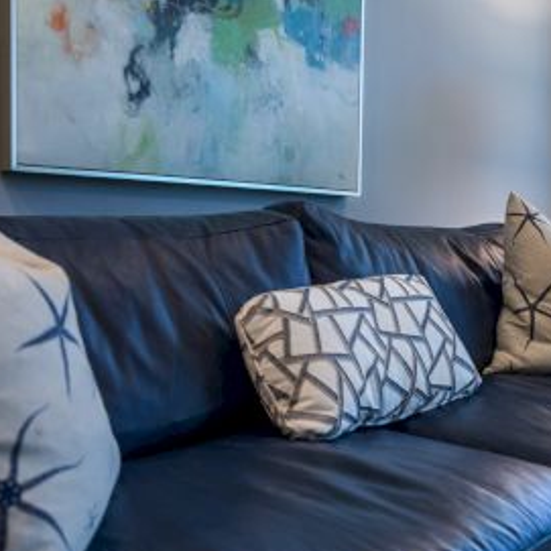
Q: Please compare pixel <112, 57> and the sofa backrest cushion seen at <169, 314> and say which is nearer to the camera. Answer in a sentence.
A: The sofa backrest cushion seen at <169, 314> is in front.
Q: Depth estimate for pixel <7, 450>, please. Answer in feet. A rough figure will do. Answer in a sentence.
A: That's 3 feet.
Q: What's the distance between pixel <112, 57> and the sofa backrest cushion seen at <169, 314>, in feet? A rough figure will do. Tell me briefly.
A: ~2 feet
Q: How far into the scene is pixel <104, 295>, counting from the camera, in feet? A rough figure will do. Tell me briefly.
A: Estimated at 5 feet.
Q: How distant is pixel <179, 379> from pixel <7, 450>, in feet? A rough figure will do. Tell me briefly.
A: Looks like 2 feet.
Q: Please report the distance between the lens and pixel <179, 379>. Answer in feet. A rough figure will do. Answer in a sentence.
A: Its depth is about 5 feet.
